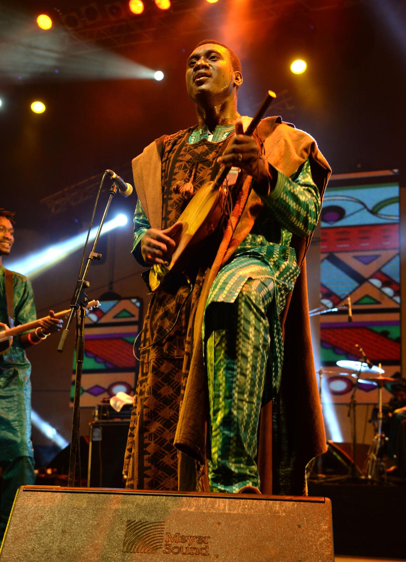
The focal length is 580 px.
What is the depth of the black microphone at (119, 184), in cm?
353.1
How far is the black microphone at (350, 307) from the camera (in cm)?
760.5
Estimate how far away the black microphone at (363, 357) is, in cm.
764.1
